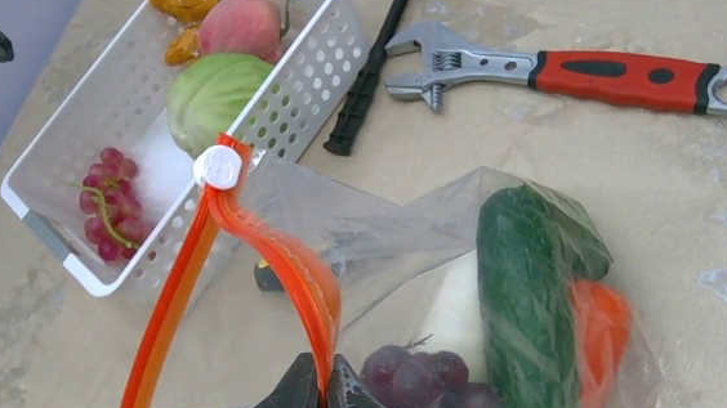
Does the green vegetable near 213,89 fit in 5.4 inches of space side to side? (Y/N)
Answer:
Y
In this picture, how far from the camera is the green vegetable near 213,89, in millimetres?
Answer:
410
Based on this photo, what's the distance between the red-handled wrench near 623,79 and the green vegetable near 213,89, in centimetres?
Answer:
27.8
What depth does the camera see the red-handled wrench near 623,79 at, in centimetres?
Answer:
35.4
